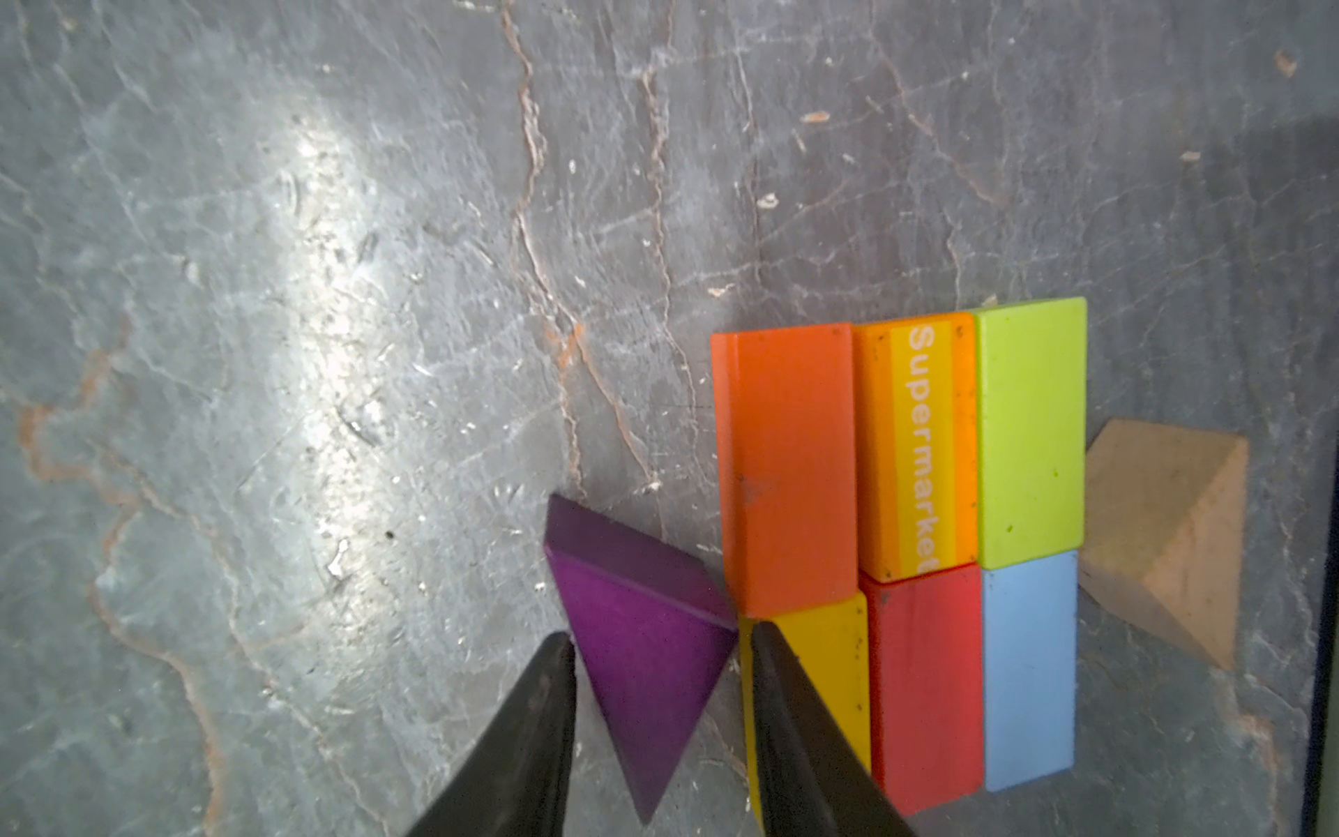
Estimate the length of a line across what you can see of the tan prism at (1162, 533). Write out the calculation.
Real size: about 5.2 cm
Opposite edges: (1155, 636), (1170, 424)
Apparent size = sqrt((1170 - 1155)^2 + (636 - 424)^2) = 213 px
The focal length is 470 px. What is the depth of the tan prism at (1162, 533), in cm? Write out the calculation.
Depth = focal length * real size / apparent size = 470 * 5.2 / 213 = 11.5 cm
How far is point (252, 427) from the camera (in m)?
0.10
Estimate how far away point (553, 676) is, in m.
0.08
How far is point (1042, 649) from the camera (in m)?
0.12
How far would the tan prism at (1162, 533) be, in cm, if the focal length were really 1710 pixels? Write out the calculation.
Depth = focal length * real size / apparent size = 1710 * 5.2 / 213 = 41.7 cm
